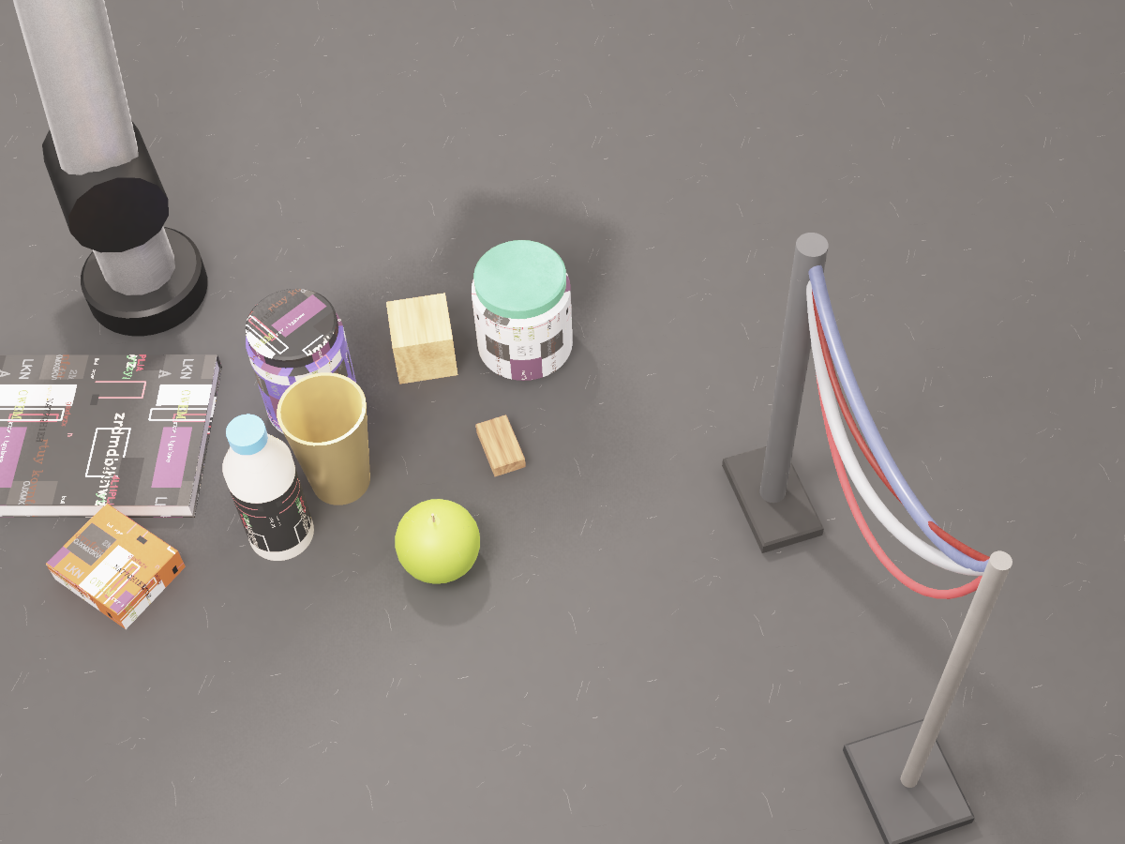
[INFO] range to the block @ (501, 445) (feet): 4.4
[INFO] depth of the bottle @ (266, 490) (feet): 4.0
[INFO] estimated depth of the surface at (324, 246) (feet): 4.9
